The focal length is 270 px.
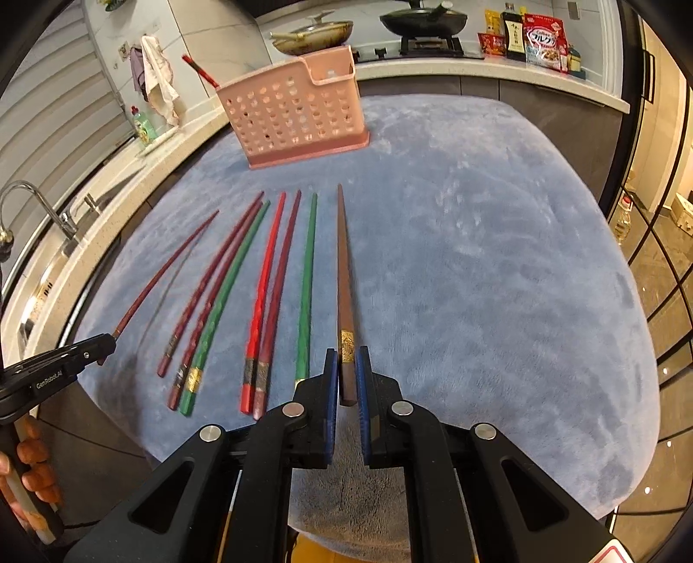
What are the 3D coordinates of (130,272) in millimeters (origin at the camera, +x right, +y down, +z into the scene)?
(-317, -27, 294)

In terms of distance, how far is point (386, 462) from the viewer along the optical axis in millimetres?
62

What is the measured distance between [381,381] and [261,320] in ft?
0.427

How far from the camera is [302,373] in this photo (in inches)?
6.38

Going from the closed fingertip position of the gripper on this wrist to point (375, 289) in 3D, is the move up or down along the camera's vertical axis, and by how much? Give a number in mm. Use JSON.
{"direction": "up", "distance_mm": 38}

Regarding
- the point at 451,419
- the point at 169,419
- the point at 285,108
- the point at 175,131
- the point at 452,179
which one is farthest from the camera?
the point at 175,131

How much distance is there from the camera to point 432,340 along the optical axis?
16.1cm

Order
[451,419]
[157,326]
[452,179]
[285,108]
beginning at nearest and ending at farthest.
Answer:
[451,419], [157,326], [452,179], [285,108]

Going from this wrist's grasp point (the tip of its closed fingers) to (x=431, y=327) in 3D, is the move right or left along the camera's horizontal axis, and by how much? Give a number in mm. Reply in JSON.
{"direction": "right", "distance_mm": 52}

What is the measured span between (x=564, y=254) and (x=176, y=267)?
391 millimetres

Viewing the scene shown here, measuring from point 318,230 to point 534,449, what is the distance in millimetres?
240

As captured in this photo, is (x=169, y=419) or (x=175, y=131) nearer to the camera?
(x=169, y=419)

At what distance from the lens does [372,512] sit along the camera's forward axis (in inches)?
4.23

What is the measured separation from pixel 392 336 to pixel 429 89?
2.519 ft

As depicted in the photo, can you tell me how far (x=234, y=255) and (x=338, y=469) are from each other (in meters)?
0.211

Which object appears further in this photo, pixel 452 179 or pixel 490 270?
pixel 452 179

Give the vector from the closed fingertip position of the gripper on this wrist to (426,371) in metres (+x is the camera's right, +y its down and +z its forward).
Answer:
(0.046, 0.012, 0.022)

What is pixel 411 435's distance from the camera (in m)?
0.063

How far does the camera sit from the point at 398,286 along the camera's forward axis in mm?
190

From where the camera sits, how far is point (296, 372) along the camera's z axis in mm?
164

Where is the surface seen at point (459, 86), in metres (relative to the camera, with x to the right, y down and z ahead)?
(0.318, -0.587, 0.555)

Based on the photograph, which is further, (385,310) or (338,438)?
(385,310)

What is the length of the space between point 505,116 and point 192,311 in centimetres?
54.6

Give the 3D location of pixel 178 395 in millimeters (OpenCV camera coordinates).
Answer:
(-134, 82, 170)

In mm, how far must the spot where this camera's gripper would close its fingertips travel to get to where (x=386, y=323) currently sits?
54

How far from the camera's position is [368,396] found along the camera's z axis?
7.9 cm

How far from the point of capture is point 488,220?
208 mm
